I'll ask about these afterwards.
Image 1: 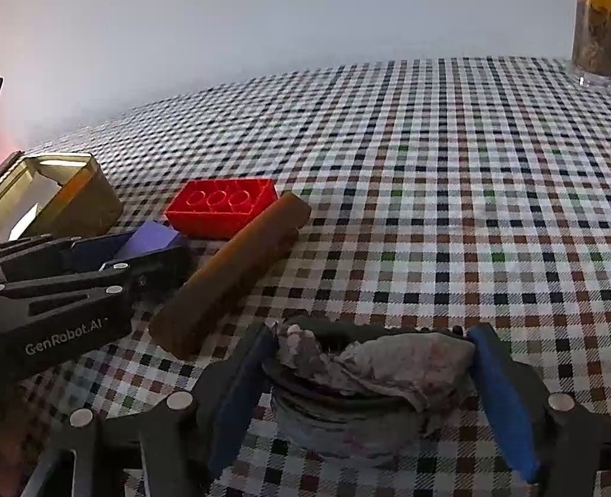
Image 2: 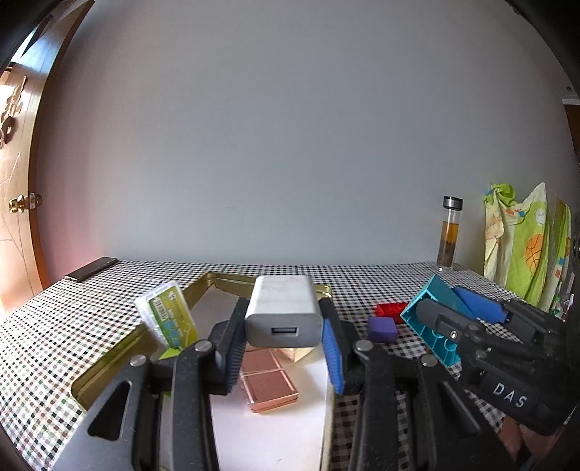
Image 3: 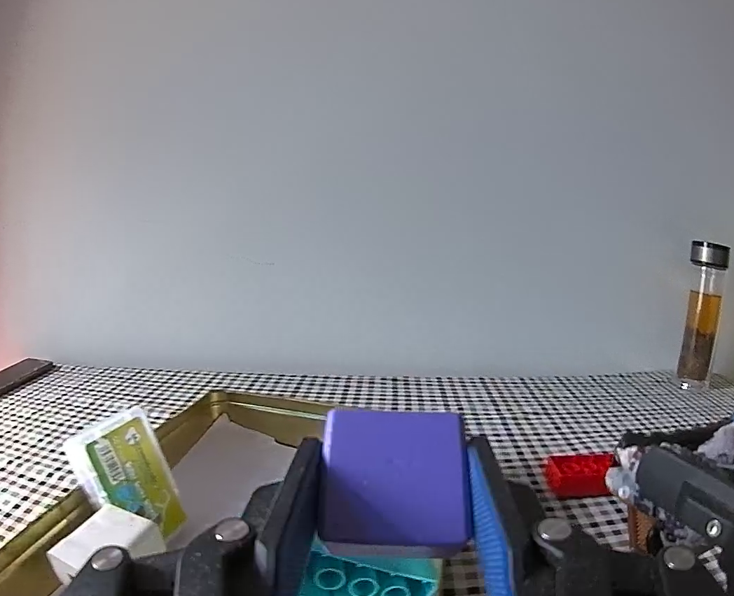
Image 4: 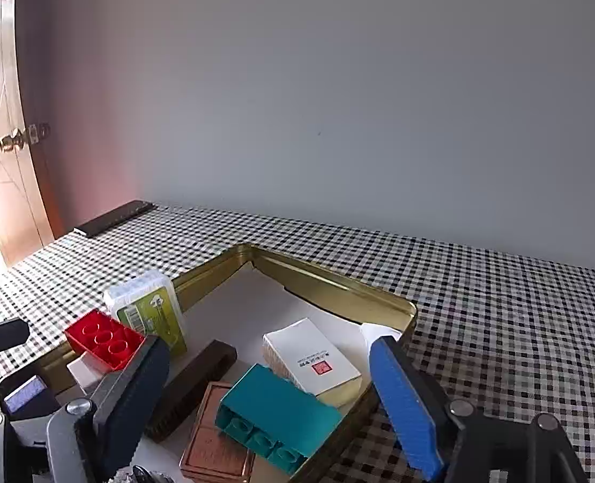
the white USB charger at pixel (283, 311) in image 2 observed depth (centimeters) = 9.9
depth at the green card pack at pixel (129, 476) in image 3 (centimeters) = 18.8
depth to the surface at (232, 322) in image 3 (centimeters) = 53.1
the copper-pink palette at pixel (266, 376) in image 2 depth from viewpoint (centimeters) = 17.9
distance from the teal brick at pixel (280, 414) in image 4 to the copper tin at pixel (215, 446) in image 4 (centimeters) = 4.9
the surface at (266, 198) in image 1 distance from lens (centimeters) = 19.5
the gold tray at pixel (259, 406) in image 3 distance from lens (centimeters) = 32.8
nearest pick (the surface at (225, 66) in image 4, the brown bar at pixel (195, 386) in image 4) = brown bar at pixel (195, 386) in image 4
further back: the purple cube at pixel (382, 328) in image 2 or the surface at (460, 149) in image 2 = surface at (460, 149) in image 2
